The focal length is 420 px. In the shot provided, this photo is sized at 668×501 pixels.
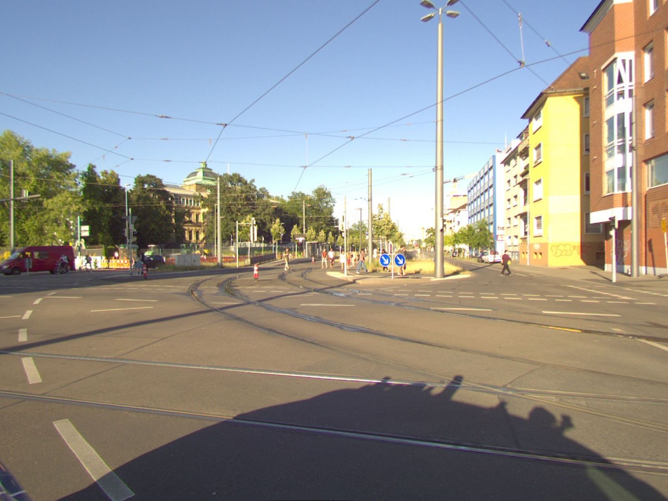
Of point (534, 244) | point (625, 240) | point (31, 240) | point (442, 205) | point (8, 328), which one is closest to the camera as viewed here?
point (8, 328)

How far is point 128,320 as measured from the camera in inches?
363

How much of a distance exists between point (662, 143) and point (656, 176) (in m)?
2.56

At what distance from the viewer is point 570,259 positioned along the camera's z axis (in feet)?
122

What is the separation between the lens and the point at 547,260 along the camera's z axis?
3781 centimetres

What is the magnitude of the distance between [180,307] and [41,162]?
7192 cm

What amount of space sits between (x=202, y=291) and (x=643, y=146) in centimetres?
2599

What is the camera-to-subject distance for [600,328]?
7.85 metres

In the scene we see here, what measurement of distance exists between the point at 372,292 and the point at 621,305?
7.41 m

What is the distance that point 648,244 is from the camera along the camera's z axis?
2491 cm

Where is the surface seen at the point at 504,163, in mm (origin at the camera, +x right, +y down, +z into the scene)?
(26132, -13083, 65282)

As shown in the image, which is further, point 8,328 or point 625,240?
point 625,240

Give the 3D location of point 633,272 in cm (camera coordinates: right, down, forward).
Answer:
(1810, 133, 2615)

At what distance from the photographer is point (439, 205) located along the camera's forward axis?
22685mm

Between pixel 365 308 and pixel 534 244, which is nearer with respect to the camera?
pixel 365 308

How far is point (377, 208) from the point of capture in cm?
4433

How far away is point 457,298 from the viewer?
43.2 feet

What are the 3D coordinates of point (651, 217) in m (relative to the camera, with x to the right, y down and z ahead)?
(17.90, -1.82, 24.40)

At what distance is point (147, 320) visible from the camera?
9.26m

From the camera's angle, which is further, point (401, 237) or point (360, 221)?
point (401, 237)

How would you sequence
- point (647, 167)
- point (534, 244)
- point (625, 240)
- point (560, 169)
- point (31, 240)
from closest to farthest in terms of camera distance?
point (647, 167) < point (625, 240) < point (560, 169) < point (534, 244) < point (31, 240)

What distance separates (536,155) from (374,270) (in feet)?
73.1

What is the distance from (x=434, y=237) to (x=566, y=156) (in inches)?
860
